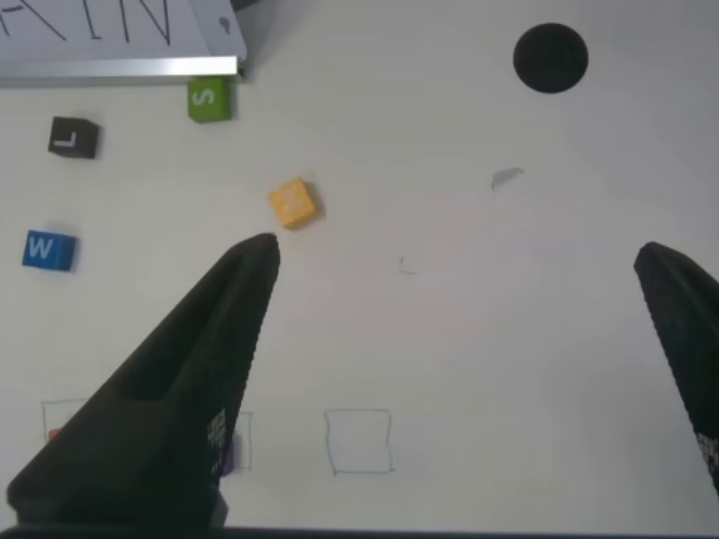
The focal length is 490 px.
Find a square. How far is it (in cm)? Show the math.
Location: (357, 427)
Endpoints: (357, 409), (361, 472)
Size in the image = sqrt((361 - 357)**2 + (472 - 409)**2) = 63 px
Real size ~ 4.7 cm
Depth = focal length * real size / size in the image = 490 * 4.7 / 63 = 36.6 cm
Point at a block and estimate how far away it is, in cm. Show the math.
Location: (74, 134)
Endpoints: (72, 156), (76, 118)
Size in the image = sqrt((76 - 72)**2 + (156 - 118)**2) = 38 px
Real size ~ 3.1 cm
Depth = focal length * real size / size in the image = 490 * 3.1 / 38 = 40.0 cm
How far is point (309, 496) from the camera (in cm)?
37.0
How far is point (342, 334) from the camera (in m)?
0.38
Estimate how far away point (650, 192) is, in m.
0.37
